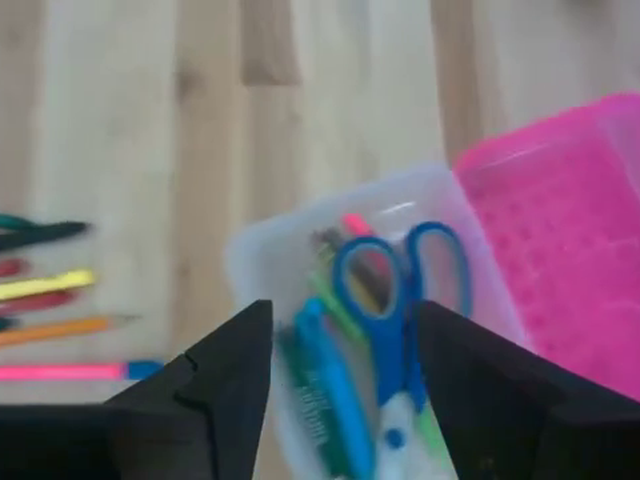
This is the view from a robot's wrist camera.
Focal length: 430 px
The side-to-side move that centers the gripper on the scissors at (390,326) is 3 centimetres right.
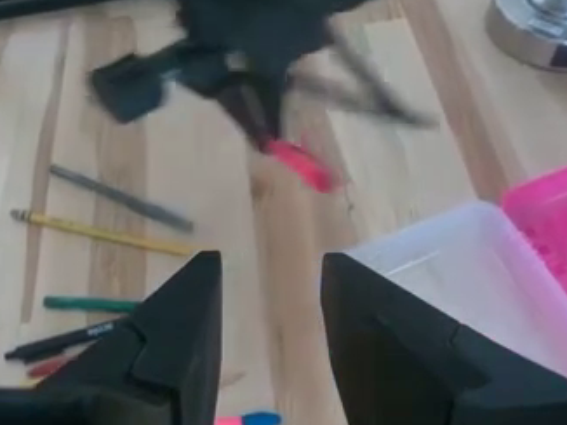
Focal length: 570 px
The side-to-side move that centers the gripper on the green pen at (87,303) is 11 centimetres left.
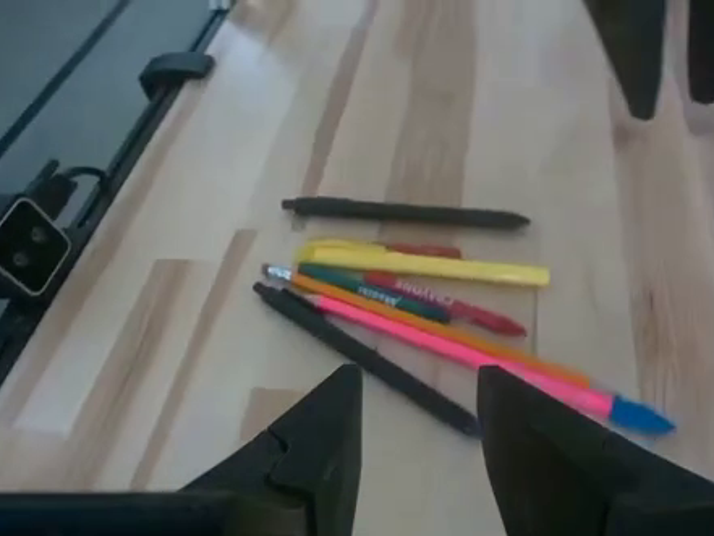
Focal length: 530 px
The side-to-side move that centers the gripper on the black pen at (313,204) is 5 centimetres left.
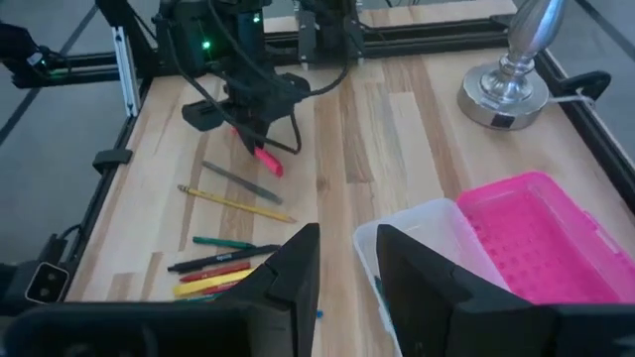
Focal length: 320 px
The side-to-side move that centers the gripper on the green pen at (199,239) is 17 centimetres left.
